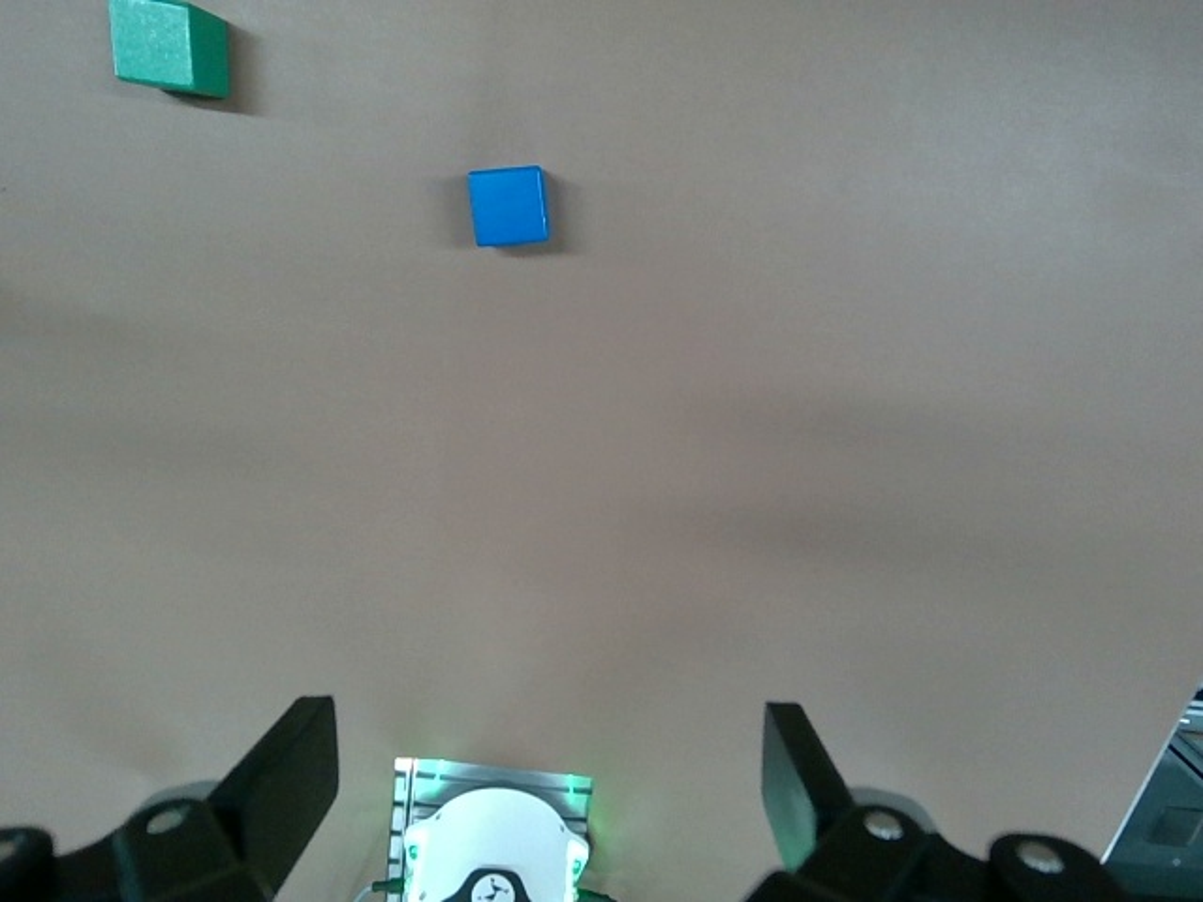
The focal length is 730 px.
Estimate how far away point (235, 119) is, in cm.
51.1
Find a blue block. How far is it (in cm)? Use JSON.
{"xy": [508, 198], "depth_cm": 49.4}
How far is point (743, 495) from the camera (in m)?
0.625
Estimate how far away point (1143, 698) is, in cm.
71.5
